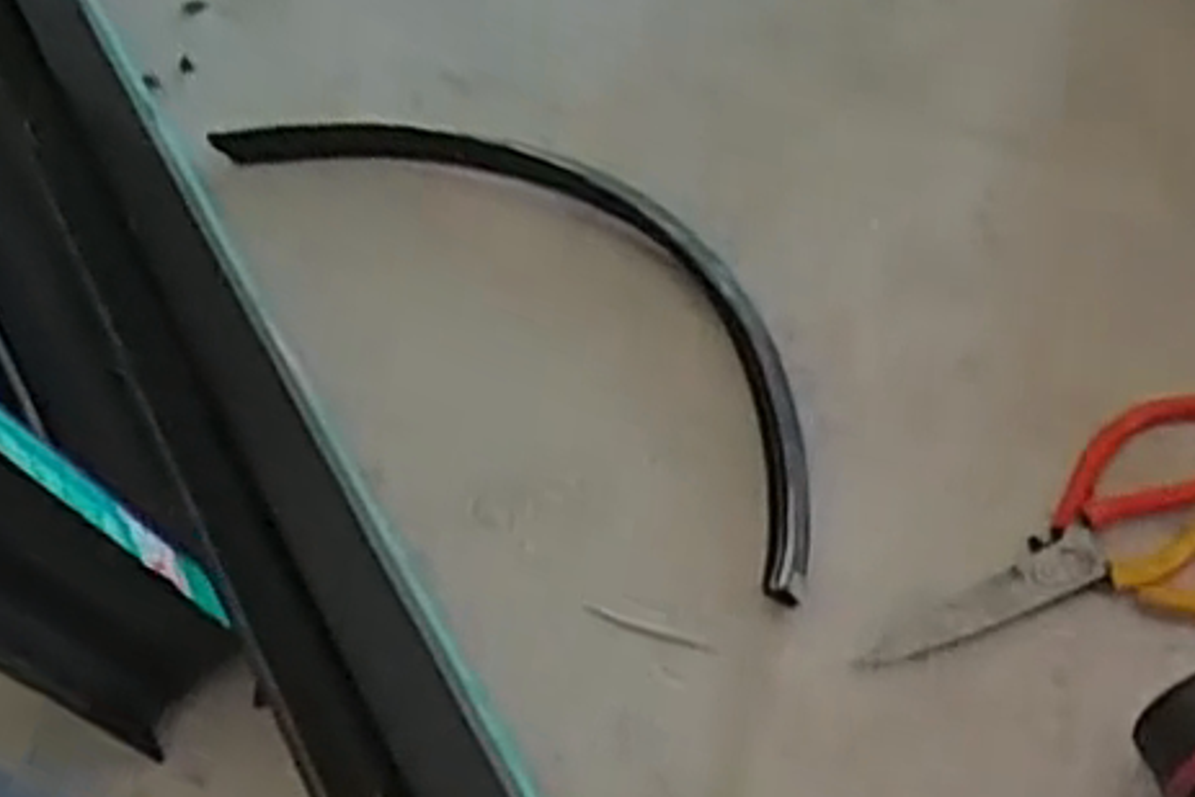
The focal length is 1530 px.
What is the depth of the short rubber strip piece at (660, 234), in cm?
68.2
